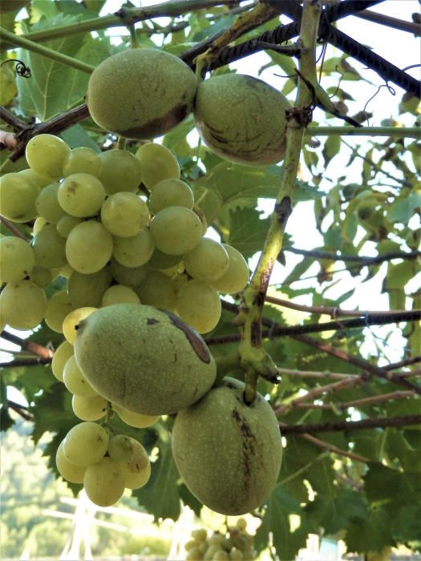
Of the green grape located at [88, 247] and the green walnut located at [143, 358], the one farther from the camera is the green grape.
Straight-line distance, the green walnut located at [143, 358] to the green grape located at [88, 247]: nine centimetres.
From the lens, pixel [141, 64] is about forty-six centimetres away.
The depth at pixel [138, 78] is forty-six centimetres.
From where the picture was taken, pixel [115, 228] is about forty-five centimetres away.
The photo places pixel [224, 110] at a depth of forty-six centimetres.
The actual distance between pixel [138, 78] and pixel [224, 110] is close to four centimetres.
